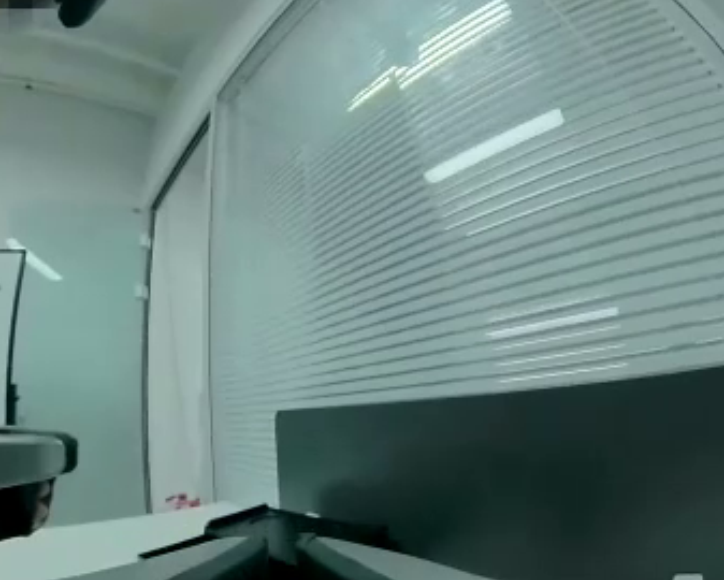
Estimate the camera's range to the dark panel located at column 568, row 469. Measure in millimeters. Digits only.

276

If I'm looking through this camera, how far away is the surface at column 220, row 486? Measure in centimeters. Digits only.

70.9

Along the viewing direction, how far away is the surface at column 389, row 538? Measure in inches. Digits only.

14.2

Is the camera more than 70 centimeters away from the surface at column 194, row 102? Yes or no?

yes

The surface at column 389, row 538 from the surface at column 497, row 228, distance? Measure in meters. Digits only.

0.430

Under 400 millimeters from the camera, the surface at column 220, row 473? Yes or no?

no

